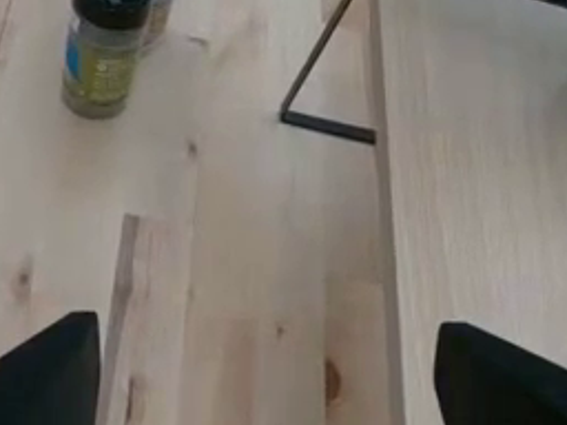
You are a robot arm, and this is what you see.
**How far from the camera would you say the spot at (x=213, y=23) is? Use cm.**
Looks like 53.8 centimetres.

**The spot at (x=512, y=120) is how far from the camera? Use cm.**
Approximately 37.3 centimetres.

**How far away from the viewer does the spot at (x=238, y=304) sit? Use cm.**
Approximately 43.3 centimetres.

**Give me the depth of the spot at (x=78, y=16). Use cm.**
Estimated at 39.4 centimetres.

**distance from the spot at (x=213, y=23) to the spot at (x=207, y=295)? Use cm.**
22.1 centimetres

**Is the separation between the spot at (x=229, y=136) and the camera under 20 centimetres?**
no

